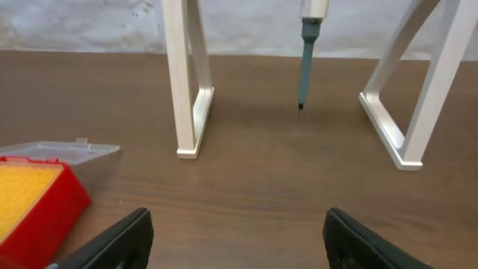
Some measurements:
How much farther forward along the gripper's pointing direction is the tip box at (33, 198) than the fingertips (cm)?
8.9
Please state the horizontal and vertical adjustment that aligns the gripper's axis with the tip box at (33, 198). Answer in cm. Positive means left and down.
[+18.5, +7.9]
